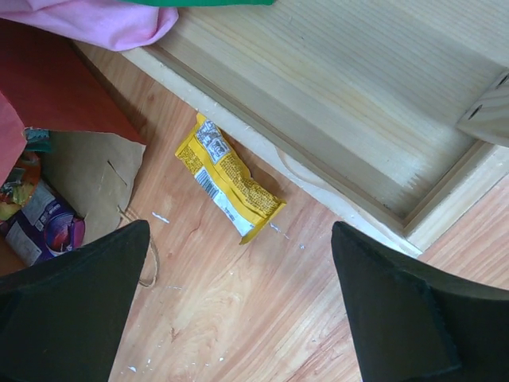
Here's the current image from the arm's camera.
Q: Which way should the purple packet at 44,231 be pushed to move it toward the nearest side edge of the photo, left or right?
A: left
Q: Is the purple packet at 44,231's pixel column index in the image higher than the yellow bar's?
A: no
